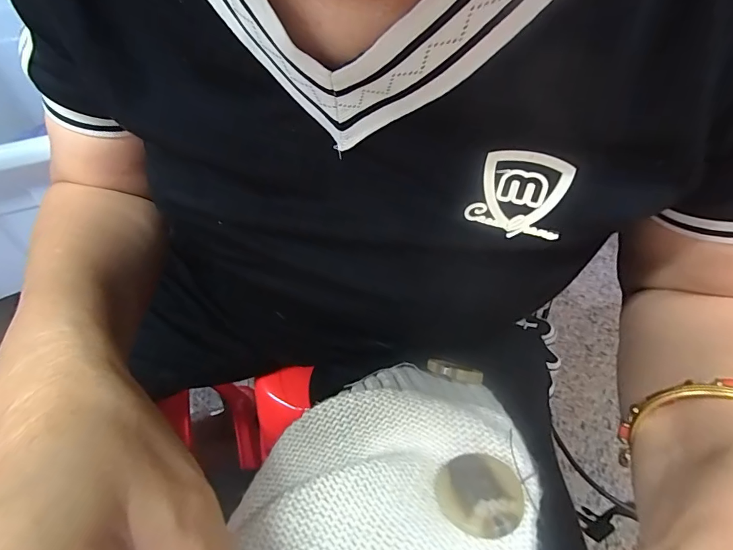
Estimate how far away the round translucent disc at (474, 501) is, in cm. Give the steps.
Edge pixels: (435, 495), (525, 495)
True span ≈ 3.0 cm
Span in pixels = 525 - 435 = 90 px
Focal length ≈ 410 px
Distance from the camera = focal length × true span / span in pixels = 410 × 3.0 / 90 = 13.7 cm
